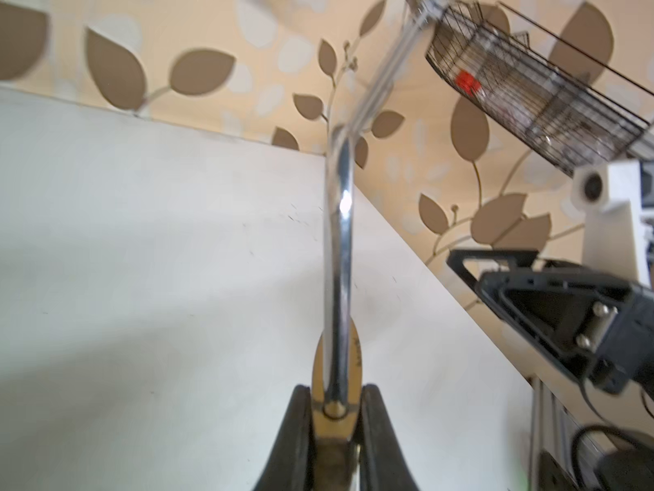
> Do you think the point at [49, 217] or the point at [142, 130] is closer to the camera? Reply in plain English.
The point at [49, 217], I think.
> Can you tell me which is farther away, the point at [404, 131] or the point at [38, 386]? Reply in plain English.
It would be the point at [404, 131].
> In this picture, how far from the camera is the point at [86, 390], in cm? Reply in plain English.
The camera is 19.2 centimeters from the point at [86, 390].
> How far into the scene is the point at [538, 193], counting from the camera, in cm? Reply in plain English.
Depth: 55.2 centimeters.
